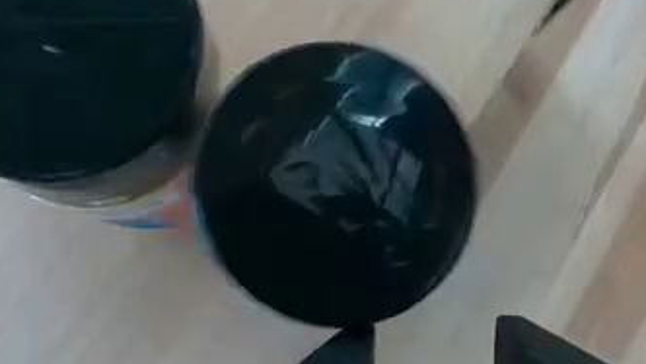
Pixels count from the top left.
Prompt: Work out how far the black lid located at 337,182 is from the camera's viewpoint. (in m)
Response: approximately 0.096 m

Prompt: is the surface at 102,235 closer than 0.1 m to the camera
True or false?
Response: false

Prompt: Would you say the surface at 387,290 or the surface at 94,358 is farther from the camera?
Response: the surface at 94,358

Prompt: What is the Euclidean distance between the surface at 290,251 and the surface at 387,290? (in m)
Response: approximately 0.016 m

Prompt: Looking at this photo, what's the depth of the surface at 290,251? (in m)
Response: approximately 0.097 m

